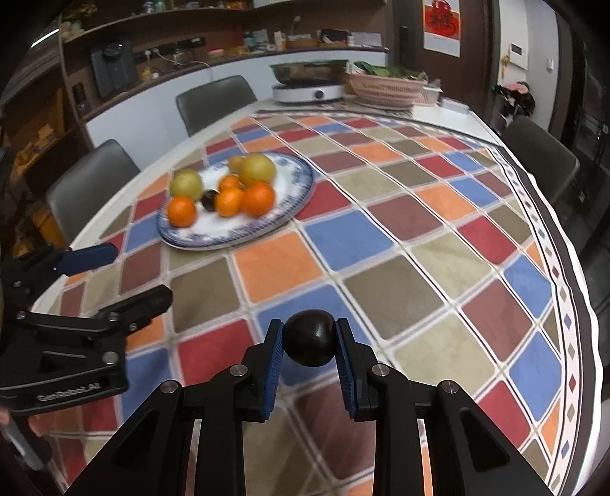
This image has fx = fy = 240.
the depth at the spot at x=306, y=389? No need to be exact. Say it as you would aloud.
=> Fourteen centimetres.
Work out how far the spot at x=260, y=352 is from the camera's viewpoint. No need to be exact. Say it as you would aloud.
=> Nine centimetres.
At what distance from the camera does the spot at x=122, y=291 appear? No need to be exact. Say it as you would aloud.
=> Twenty-one centimetres.
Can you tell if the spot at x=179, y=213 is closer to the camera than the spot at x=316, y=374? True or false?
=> False.
